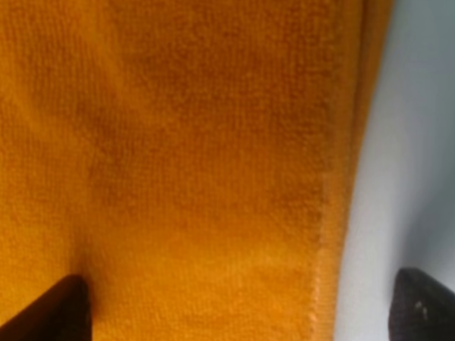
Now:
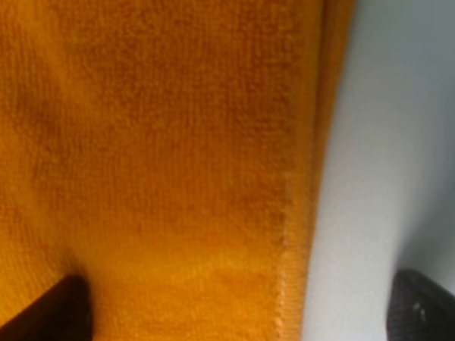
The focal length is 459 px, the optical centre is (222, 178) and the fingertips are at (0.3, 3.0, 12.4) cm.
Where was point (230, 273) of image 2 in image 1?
[268, 270]
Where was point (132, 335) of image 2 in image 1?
[172, 328]
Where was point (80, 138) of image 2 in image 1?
[133, 140]
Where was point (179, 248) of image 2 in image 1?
[221, 244]
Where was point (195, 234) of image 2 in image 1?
[237, 231]
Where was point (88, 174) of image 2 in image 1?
[139, 173]
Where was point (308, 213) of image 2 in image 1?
[343, 212]
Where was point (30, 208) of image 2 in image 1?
[83, 205]
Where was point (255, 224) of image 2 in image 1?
[293, 222]
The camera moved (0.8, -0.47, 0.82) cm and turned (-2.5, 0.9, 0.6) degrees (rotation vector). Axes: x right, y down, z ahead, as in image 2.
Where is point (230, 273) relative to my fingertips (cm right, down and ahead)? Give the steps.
In image 1: (268, 270)
Lens distortion: small
Corrected for the turn = (268, 270) rotated by (2.5, -0.9, -0.6) degrees = (261, 249)
Disparity in x = 261 - 230 = 31 px
Pixels from centre = 261 - 222 = 39 px
Depth = (focal length * move right - pixels from centre * move ahead) / disparity = (459 * 0.8 - 39 * 0.82) / 31 = (367.2 - 31.98) / 31 = 335.22 / 31 = 10.8 cm
Right of the camera = (x - centre x) * depth / focal length = (230 - 222) * 10.8 / 459 = 0.2 cm
Down from the camera = (y - centre y) * depth / focal length = (273 - 178) * 10.8 / 459 = 2.2 cm
Offset = (right, down, depth) - fingertips = (0.2, 2.2, 10.8) - (0.3, 3.0, 12.4) = (-0.1, -0.8, -1.6) cm
If I closed now, would that point be between the fingertips? maybe
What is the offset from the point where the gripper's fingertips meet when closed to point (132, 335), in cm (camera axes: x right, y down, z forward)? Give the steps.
In image 1: (172, 328)
Lens distortion: small
Corrected for the turn = (172, 328) rotated by (2.5, -0.9, -0.6) degrees = (167, 307)
Disparity in x = 167 - 132 = 35 px
Pixels from centre = 167 - 222 = -55 px
Depth = (focal length * move right - pixels from centre * move ahead) / disparity = (459 * 0.8 - (-55) * 0.82) / 35 = (367.2 - (-45.1)) / 35 = 412.3 / 35 = 11.8 cm
Right of the camera = (x - centre x) * depth / focal length = (132 - 222) * 11.8 / 459 = -2.3 cm
Down from the camera = (y - centre y) * depth / focal length = (335 - 178) * 11.8 / 459 = 4.0 cm
Offset = (right, down, depth) - fingertips = (-2.3, 4.0, 11.8) - (0.3, 3.0, 12.4) = (-2.6, 1.0, -0.6) cm
If I closed now, would that point be between the fingertips? maybe
